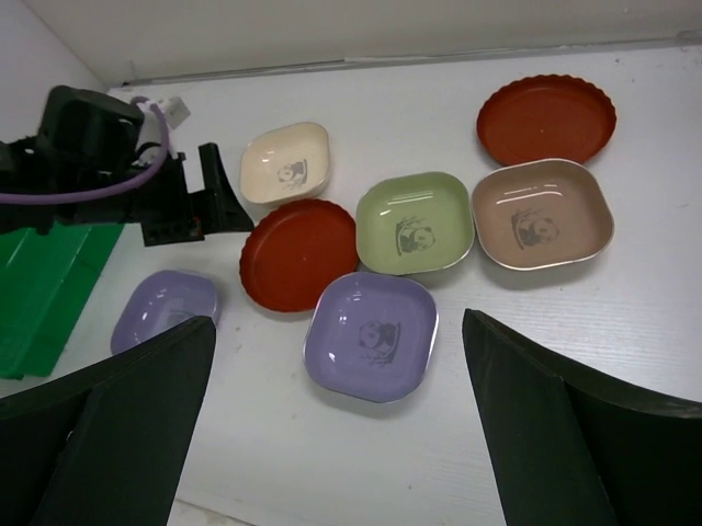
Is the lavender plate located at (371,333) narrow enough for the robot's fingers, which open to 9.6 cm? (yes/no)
No

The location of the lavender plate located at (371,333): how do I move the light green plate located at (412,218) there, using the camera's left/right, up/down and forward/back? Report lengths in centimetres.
Left 5.8 cm, down 14.3 cm, back 5.9 cm

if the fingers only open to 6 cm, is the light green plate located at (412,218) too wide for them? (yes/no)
Yes

